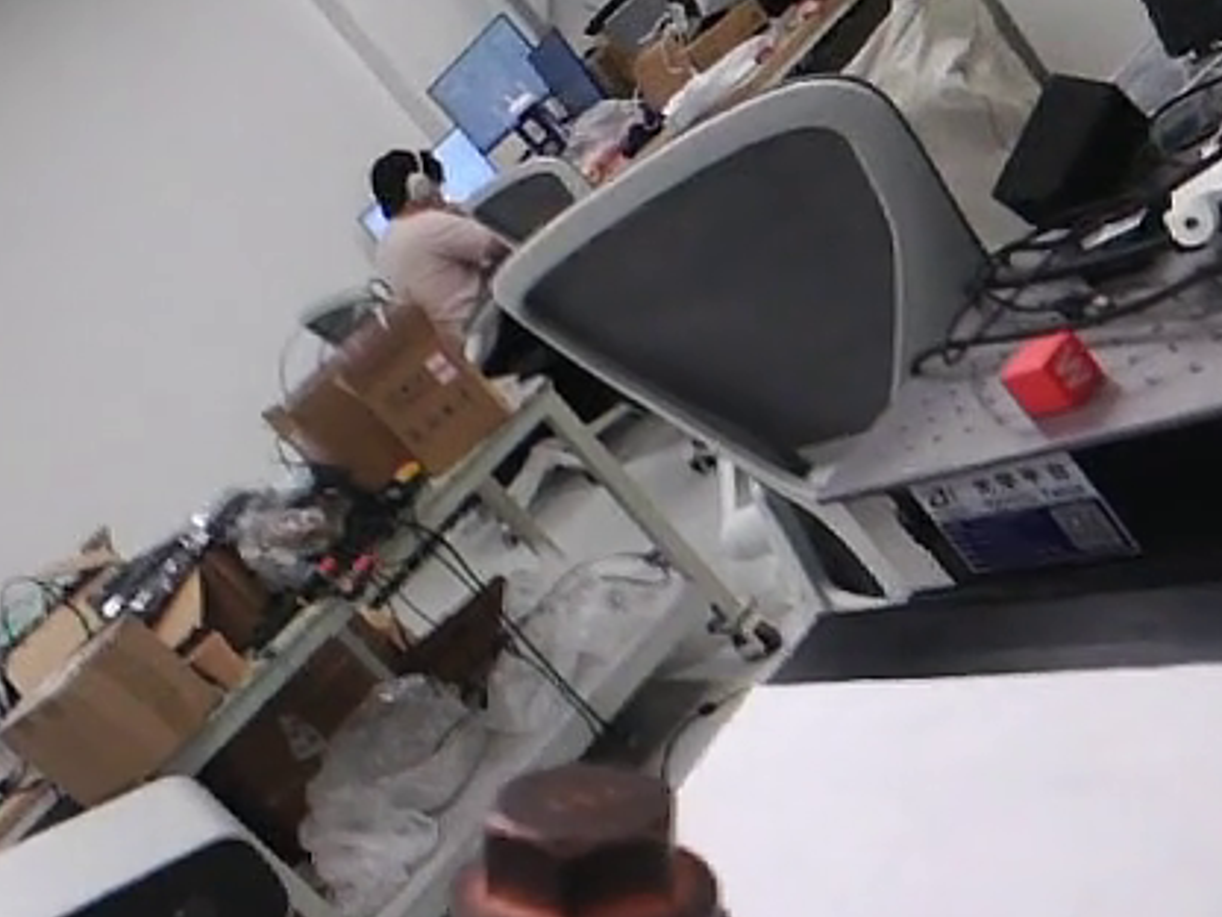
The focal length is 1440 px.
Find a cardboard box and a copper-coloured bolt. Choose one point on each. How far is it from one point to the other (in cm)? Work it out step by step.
Cardboard box: at (113, 718), depth ≈ 257.1 cm
Copper-coloured bolt: at (583, 880), depth ≈ 10.2 cm
Gap across the image ≈ 84.0 cm
Depth gap = 257.1 - 10.2 = 246.9 cm
Straight-line distance = sqrt(gap across the image^2 + depth gap^2) = sqrt(84.0^2 + 246.9^2) = 260.8 cm
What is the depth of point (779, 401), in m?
1.497
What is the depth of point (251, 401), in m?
4.761
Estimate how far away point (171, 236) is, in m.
4.686
